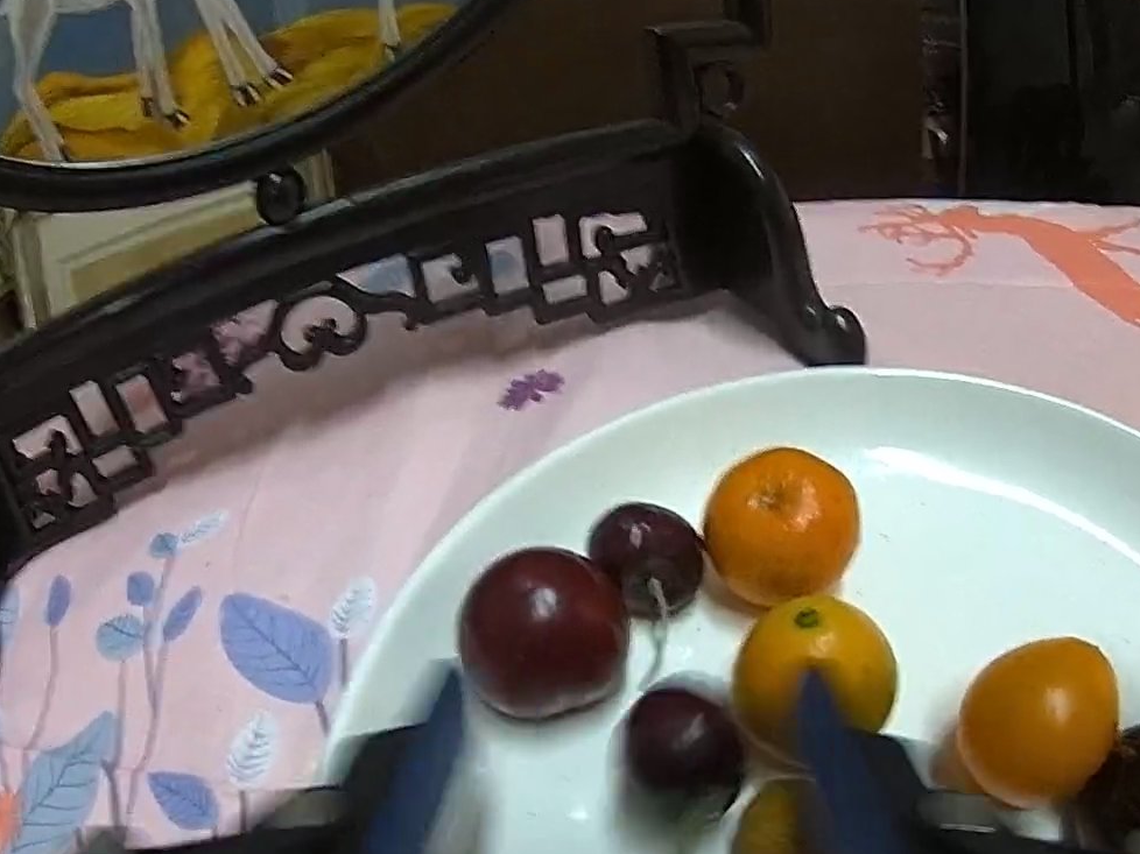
If one arm comes in from the left edge of the photo and another from the right, which arm is farther from the white plate at column 994, row 493, right or left? Answer: left
If the photo were mistakenly rotated 180 degrees and then flipped left-to-right, which side of centre would the white plate at column 994, row 493 be on, right or left? Answer: right
